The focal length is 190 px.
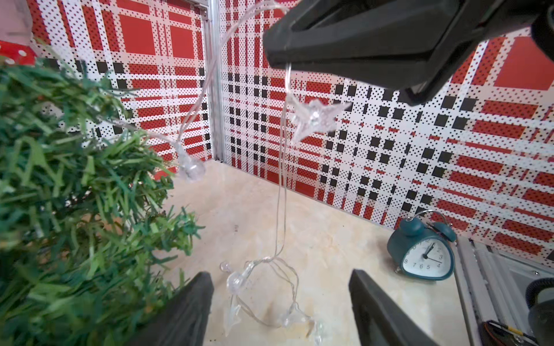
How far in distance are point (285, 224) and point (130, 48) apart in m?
0.537

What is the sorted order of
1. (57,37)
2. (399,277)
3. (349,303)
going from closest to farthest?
(349,303) → (399,277) → (57,37)

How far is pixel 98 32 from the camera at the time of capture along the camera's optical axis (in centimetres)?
41.5

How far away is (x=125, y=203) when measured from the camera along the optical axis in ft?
0.436

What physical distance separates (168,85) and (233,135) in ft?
0.805

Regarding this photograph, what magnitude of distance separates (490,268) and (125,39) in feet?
2.944

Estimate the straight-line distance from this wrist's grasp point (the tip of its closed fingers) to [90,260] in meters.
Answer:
0.127

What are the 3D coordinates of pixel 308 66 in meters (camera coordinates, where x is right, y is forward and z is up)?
(0.015, 0.103, 0.052)

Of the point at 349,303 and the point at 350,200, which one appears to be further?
the point at 350,200

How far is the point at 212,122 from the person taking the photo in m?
0.713

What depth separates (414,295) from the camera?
1.038 ft

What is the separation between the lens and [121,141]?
0.140 metres

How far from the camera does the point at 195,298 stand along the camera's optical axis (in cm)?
7.7

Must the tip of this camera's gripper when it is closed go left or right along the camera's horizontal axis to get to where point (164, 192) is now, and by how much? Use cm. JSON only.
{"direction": "left", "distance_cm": 9.3}

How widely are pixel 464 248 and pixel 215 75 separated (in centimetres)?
79.3

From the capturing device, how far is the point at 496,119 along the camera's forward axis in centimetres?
35.8

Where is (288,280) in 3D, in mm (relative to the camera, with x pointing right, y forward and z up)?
(15, 322, -169)

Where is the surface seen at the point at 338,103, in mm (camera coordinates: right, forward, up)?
(148, 492, 161)

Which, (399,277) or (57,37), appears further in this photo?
(57,37)

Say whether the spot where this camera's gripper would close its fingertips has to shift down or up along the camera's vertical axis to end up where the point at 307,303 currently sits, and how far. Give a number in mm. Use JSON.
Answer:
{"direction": "down", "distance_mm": 136}

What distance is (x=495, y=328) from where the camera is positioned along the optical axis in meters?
0.271

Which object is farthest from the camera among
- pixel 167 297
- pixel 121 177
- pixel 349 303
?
pixel 349 303

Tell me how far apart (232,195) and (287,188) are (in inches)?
8.33

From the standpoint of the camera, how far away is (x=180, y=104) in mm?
613

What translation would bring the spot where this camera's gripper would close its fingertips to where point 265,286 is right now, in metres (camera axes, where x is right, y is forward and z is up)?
(-0.024, 0.215, -0.122)

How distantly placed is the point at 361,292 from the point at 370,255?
344mm
